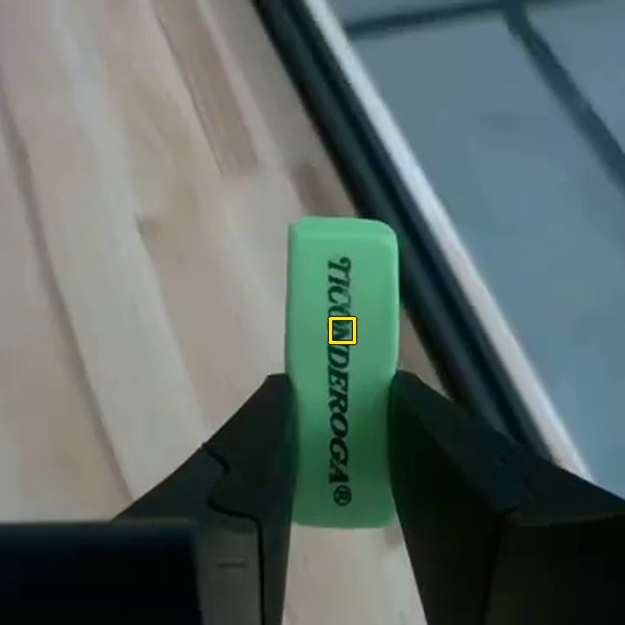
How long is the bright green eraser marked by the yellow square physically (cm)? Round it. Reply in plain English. Around 6 cm long.
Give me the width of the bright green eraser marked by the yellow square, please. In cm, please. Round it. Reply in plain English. I'd say 2 cm.
